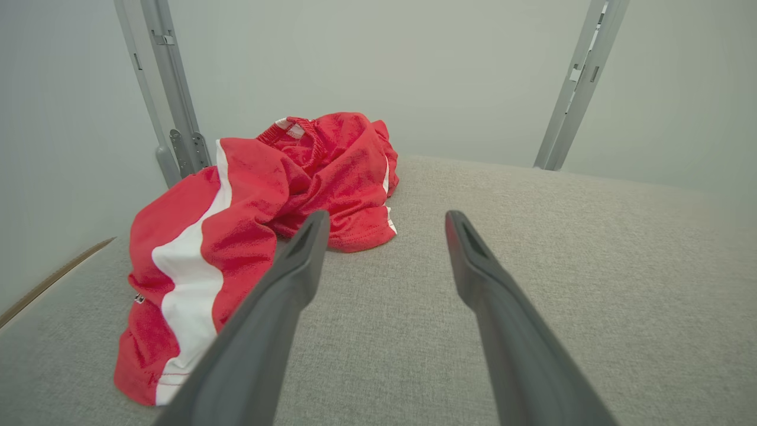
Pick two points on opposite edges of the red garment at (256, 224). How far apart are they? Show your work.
Real size: about 29.3 cm
Edge pixels: (128, 319), (386, 129)
Size in pixels = sqrt((386 - 128)^2 + (319 - 129)^2) = 320 px
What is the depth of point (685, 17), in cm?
55.9
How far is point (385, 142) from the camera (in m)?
0.35
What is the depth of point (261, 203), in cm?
21.4
